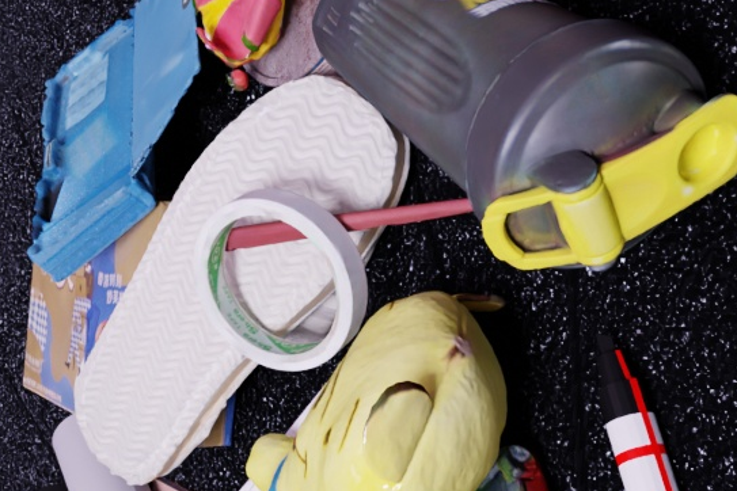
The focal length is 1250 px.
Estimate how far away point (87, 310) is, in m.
0.81
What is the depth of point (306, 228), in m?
0.61
